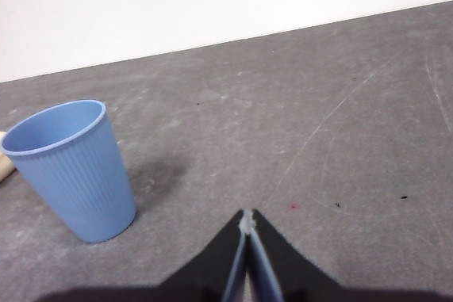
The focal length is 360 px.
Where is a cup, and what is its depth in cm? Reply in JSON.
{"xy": [63, 148], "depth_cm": 25.0}
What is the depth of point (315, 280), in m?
0.08
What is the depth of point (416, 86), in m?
0.43
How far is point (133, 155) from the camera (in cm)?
42.8
